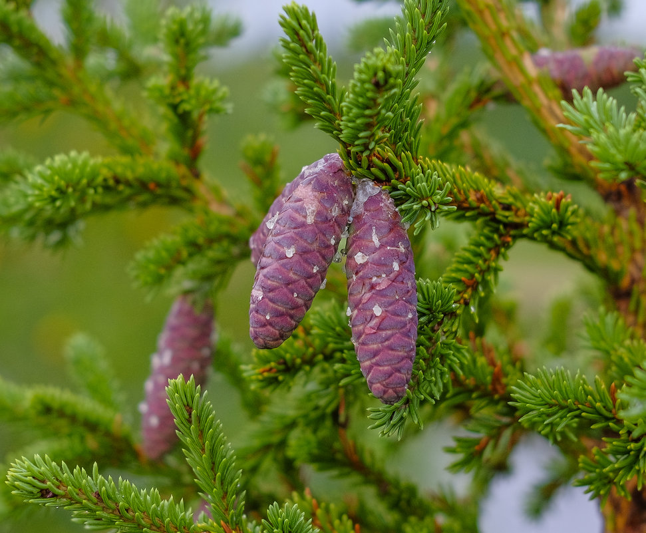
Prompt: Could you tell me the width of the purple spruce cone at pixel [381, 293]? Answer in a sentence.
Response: The physical width of the purple spruce cone at pixel [381, 293] comes out to 1.9 centimeters.

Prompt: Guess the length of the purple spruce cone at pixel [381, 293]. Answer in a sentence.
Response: In the real world, the longest dimension of the purple spruce cone at pixel [381, 293] is about 6.4 centimeters.

